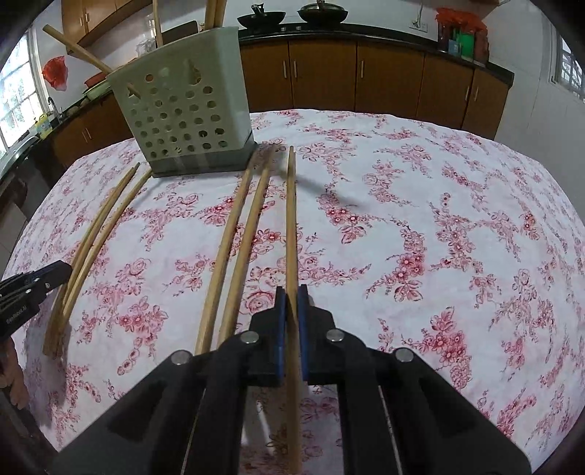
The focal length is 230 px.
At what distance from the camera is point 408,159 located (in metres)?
0.219

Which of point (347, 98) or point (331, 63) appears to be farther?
point (347, 98)

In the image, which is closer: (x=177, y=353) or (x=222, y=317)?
(x=177, y=353)

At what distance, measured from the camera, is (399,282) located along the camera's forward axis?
13.0cm

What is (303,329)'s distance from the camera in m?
0.086

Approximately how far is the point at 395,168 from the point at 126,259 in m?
0.272

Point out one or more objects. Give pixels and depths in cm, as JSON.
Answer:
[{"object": "chopstick", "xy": [291, 219], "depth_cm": 16.6}]

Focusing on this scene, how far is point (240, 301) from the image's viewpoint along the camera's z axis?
0.430 ft

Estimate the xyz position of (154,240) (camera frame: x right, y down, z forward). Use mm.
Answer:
(-117, 2, 166)

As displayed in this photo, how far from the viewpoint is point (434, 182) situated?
19.4 cm

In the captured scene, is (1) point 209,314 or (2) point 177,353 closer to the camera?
(2) point 177,353

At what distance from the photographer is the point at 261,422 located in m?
0.086

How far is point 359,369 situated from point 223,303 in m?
0.094

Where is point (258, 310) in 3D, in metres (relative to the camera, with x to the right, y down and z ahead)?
(-0.019, 0.043, 0.127)

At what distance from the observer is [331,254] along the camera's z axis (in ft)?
0.485

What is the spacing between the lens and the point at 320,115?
293 millimetres

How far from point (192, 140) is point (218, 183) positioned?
54 millimetres

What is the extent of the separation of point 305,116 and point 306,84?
3.489 feet
